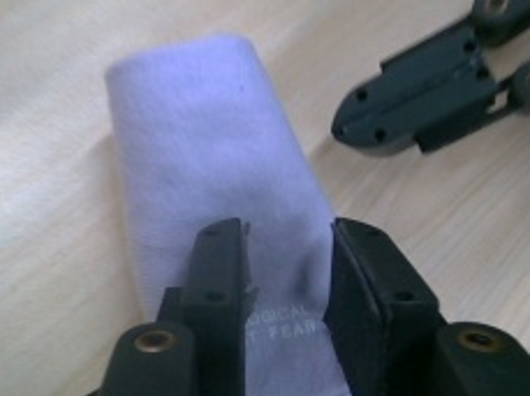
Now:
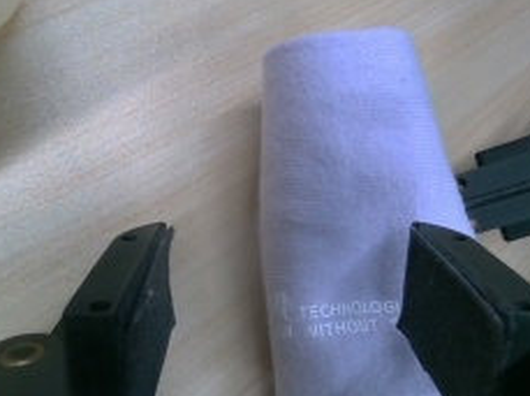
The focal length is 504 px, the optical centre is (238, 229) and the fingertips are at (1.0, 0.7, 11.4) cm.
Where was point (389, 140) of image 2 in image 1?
[237, 150]
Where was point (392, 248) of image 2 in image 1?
[262, 257]
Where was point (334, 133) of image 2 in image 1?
[178, 151]
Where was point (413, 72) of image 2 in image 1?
[251, 78]
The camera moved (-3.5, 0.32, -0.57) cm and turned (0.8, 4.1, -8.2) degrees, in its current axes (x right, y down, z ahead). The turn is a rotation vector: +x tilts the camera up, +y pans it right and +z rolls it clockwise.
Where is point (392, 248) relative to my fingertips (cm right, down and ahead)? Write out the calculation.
Same point in image 1: (262, 257)
Lens distortion: small
Without the rotation = (262, 257) rotated by (-0.8, -4.1, 8.2) degrees = (221, 265)
Disparity in x = 221 - 392 = -171 px
Pixels from centre = 221 - 238 = -17 px
Depth = (focal length × move right - pixels from centre × move ahead) / disparity = (504 × (-3.5) - (-17) × (-0.57)) / (-171) = (-1764 - 9.69) / (-171) = -1773.69 / (-171) = 10.4 cm
Right of the camera = (x - centre x) × depth / focal length = (392 - 238) × 10.4 / 504 = 3.2 cm
Down from the camera = (y - centre y) × depth / focal length = (248 - 229) × 10.4 / 504 = 0.4 cm
From the fingertips = (right, down, depth) - fingertips = (3.2, 0.4, 10.4) - (1.0, 0.7, 11.4) = (2.2, -0.3, -1.0) cm
Between the fingers? maybe
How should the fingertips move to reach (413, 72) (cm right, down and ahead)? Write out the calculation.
Same point in image 1: (251, 78)
Lens distortion: small
Without the rotation = (251, 78) rotated by (-0.8, -4.1, 8.2) degrees = (236, 87)
Disparity in x = 236 - 413 = -177 px
Pixels from centre = 236 - 238 = -2 px
Depth = (focal length × move right - pixels from centre × move ahead) / disparity = (504 × (-3.5) - (-2) × (-0.57)) / (-177) = (-1764 - 1.14) / (-177) = -1765.14 / (-177) = 10.0 cm
Right of the camera = (x - centre x) × depth / focal length = (413 - 238) × 10.0 / 504 = 3.5 cm
Down from the camera = (y - centre y) × depth / focal length = (72 - 229) × 10.0 / 504 = -3.1 cm
From the fingertips = (right, down, depth) - fingertips = (3.5, -3.1, 10.0) - (1.0, 0.7, 11.4) = (2.5, -3.8, -1.4) cm
Between the fingers? no
